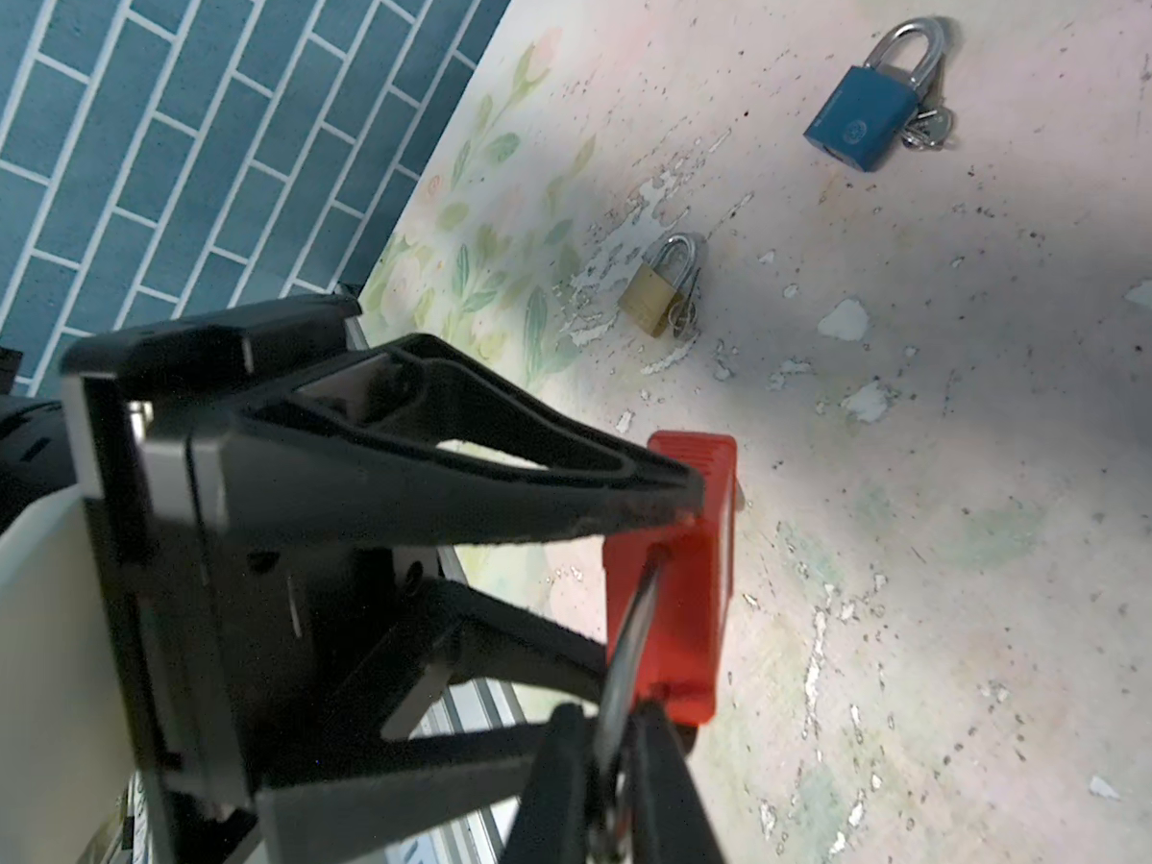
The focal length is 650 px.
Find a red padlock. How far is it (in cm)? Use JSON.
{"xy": [676, 676], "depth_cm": 11.8}
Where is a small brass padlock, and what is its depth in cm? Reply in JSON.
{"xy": [657, 299], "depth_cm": 34.6}
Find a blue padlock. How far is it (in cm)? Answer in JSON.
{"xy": [875, 114], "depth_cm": 27.8}
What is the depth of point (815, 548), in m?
0.26
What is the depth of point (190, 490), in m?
0.10
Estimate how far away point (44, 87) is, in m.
0.53
